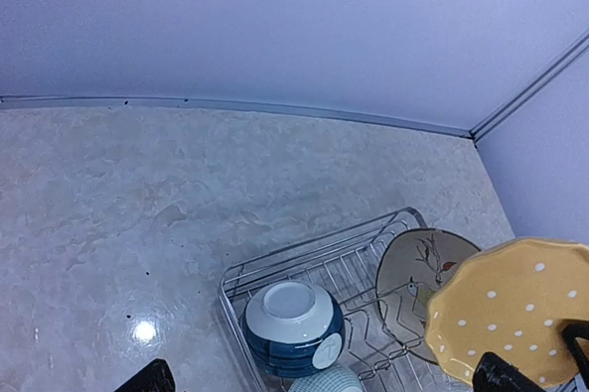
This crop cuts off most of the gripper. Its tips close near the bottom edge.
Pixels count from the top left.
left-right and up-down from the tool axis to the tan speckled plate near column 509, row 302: Right 0.167m; down 0.108m.
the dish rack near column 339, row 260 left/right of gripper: Right.
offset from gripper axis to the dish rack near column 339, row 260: Right 0.032m; down 0.222m.
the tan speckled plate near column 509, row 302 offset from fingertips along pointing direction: 0.143m.
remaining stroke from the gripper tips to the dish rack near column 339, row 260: 0.379m.
